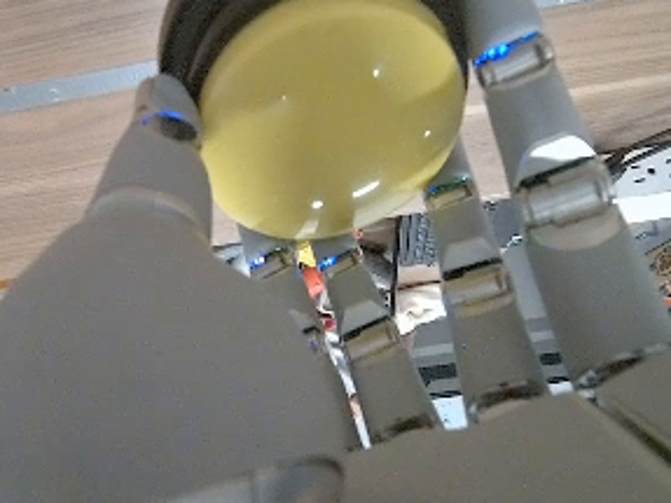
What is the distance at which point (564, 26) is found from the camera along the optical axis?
344mm

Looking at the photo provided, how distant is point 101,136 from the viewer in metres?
0.347

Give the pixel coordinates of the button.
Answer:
[326,90]

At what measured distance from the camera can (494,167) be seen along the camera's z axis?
0.492m

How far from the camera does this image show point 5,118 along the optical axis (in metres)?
0.311

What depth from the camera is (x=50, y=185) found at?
38.6 centimetres

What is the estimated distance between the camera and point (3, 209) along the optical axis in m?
0.403

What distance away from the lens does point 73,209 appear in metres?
0.424
